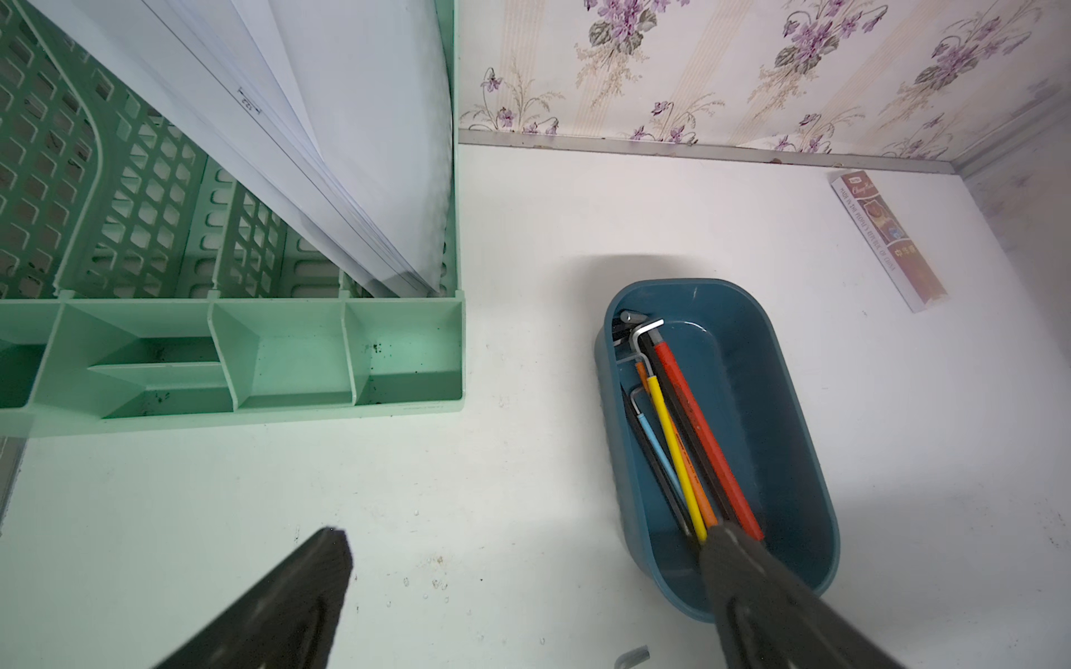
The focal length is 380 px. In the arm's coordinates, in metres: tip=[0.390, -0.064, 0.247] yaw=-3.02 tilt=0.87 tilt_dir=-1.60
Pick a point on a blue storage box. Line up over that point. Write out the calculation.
Blue storage box: at (719, 335)
Spot straight below the gripper: (477, 509)
Offset right in the image ≈ 0.246 m
Offset up in the image ≈ 0.155 m
Image right, in the arm's axes = (cos(yaw), sin(yaw)) = (cos(-3.02), sin(-3.02)) = (-0.993, -0.121)
Image up, in the arm's axes = (-sin(yaw), cos(yaw)) = (0.121, -0.993)
Move = offset right × image right + offset up × image up = 0.246 × (-0.993, -0.121) + 0.155 × (0.121, -0.993) = (-0.226, -0.184) m
Goal = tip + move = (0.390, -0.064) + (-0.226, -0.184) = (0.164, -0.248) m
Length of the move = √((-0.226)² + (-0.184)²) = 0.291 m
Lined up before the move (within 0.02 m)? 0.291 ≥ 0.02, so no
